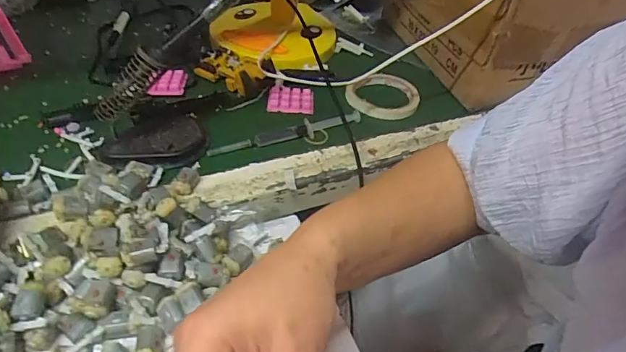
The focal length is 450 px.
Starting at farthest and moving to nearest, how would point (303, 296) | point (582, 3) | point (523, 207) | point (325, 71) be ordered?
point (325, 71), point (582, 3), point (523, 207), point (303, 296)

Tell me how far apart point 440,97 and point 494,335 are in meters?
0.50

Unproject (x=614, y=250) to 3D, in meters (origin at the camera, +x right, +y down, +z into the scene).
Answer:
(0.160, 0.039, 0.236)

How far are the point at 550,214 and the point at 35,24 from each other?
0.75 meters

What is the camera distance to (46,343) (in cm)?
35.2

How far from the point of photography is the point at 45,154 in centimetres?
50.3

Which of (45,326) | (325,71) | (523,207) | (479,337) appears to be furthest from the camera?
(479,337)

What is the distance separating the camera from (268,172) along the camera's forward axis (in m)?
0.49

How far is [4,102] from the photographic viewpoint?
56.4cm

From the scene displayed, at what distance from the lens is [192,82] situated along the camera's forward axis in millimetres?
598

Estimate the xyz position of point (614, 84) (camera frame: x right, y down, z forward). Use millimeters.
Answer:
(168, -51, 247)

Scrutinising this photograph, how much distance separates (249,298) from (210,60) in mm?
482

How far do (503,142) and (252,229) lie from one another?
0.799 feet

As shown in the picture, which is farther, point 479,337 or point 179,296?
point 479,337

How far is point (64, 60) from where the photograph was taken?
2.119 feet

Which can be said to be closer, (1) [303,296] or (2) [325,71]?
(1) [303,296]

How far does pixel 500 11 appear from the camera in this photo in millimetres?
518

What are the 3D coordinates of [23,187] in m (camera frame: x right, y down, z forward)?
(-0.282, 0.011, 0.448)

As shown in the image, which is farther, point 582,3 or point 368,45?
point 368,45

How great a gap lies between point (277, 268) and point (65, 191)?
30.8 cm

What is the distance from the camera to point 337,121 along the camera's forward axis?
1.852 ft

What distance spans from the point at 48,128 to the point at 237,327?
0.44 meters

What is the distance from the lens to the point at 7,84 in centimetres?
58.4
